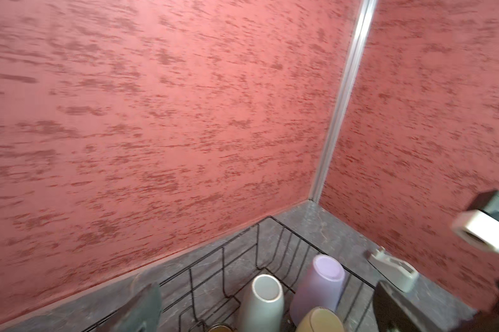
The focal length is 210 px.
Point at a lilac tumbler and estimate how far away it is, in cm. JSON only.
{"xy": [320, 288], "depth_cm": 38.7}
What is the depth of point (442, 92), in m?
0.613
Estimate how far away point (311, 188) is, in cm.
96.2
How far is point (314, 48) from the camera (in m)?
0.627
